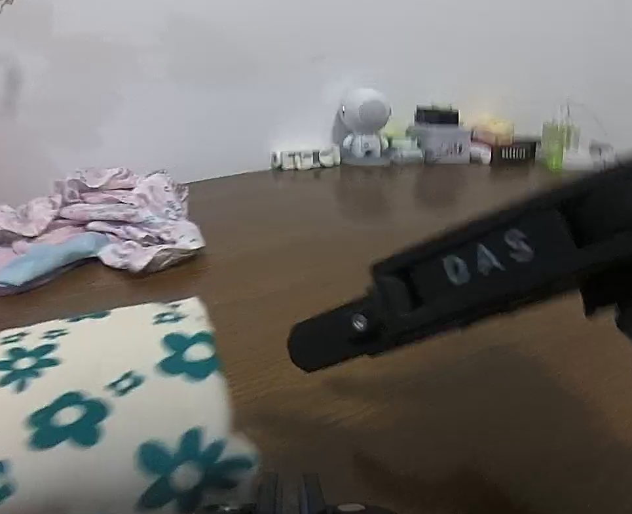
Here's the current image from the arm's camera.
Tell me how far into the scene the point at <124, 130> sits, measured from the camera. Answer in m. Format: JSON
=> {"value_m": 0.696}
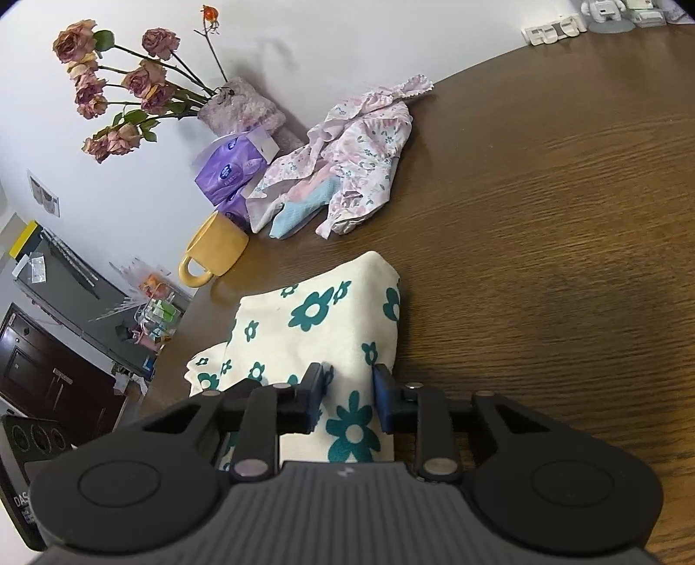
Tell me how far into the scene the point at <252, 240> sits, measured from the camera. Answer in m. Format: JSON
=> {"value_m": 0.540}
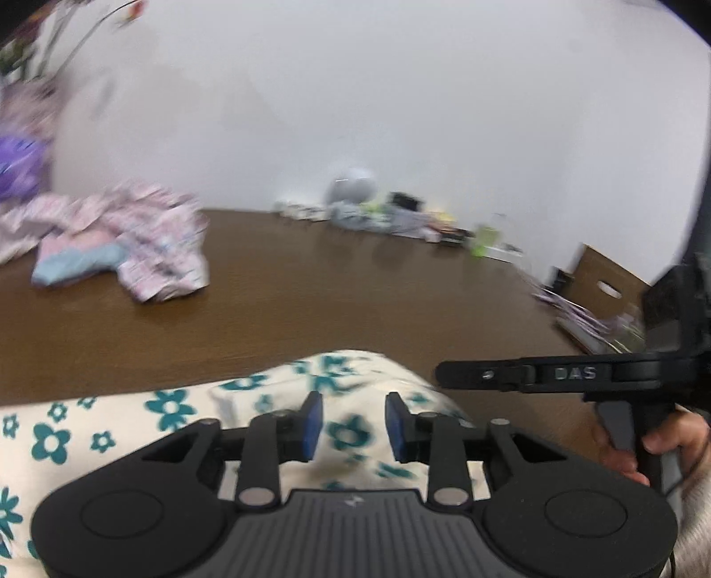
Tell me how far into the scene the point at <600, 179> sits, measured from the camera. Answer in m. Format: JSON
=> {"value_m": 1.036}
